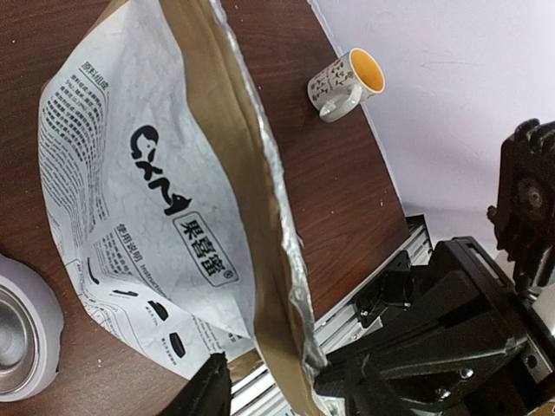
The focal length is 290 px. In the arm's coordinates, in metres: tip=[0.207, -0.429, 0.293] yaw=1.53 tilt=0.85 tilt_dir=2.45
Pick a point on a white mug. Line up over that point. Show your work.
White mug: at (353, 78)
Where the gripper would land: (197, 325)
Gap right in the picture: about 0.231 m
Gap up in the picture: about 0.335 m
Picture right, in the arm's axes = (cos(yaw), sin(yaw)) = (cos(1.53), sin(1.53)) = (0.041, 0.999)
Picture up, in the arm's axes = (-sin(yaw), cos(yaw)) = (-0.999, 0.041)
Move = gap right * picture right + gap up * picture up = 0.231 * (0.041, 0.999) + 0.335 * (-0.999, 0.041) = (-0.325, 0.245) m
Goal = tip + move = (0.207, -0.429) + (-0.325, 0.245) = (-0.118, -0.184) m
Length of the move = sqrt((-0.325)^2 + 0.245^2) = 0.407 m
Lined up before moving (within 0.02 m)? 0.407 >= 0.02, so no
